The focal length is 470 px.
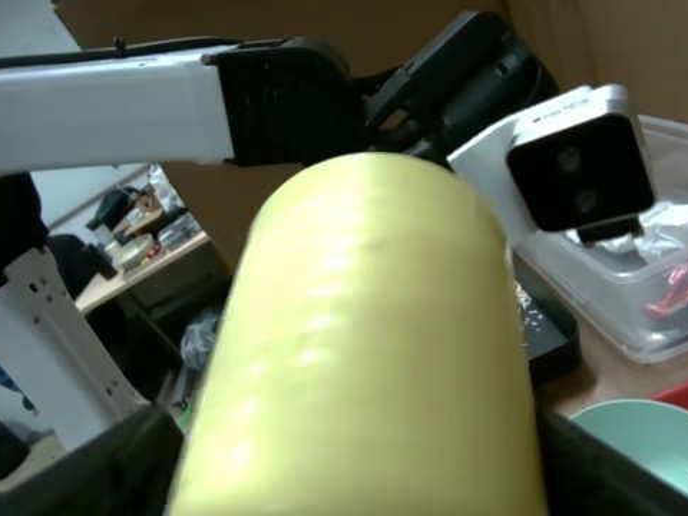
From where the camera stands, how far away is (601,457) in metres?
0.07

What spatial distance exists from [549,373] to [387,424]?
41.4 centimetres

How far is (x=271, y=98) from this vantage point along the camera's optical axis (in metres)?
0.23

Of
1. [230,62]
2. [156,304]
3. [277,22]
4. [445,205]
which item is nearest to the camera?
[445,205]

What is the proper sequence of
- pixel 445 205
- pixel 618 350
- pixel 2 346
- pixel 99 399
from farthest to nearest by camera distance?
pixel 618 350 > pixel 99 399 > pixel 2 346 > pixel 445 205

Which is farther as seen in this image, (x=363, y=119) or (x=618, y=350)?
(x=618, y=350)

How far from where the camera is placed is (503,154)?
0.589 feet

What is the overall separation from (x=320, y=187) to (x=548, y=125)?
0.11 m

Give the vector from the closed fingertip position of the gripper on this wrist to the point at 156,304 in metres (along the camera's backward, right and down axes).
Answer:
(-2.348, -0.981, 0.209)

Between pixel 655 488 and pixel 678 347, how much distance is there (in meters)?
0.41

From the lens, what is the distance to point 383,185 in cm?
9.5

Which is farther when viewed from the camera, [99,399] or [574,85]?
[574,85]

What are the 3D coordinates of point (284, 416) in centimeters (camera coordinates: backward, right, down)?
(-6.8, -0.9, 2.3)

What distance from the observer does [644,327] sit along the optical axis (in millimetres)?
404

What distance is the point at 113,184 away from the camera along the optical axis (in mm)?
2546

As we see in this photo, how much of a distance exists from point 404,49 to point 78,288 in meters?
2.13

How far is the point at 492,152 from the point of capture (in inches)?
7.19

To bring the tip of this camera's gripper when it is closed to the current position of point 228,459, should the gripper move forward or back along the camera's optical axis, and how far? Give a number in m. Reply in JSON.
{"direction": "back", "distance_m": 0.028}

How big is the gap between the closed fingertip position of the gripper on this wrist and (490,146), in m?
0.13

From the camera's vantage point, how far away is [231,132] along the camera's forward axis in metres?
0.24

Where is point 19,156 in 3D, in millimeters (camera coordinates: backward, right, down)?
(-258, -181, -56)

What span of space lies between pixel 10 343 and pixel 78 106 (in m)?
0.18

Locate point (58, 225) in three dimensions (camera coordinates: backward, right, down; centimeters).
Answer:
(-243.6, -150.0, -17.0)

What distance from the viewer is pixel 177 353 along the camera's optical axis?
246.2 centimetres

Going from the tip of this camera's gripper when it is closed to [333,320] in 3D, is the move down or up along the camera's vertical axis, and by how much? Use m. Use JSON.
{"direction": "up", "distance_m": 0.025}

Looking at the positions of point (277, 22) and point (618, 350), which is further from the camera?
point (277, 22)

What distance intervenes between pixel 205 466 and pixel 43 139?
0.25 meters
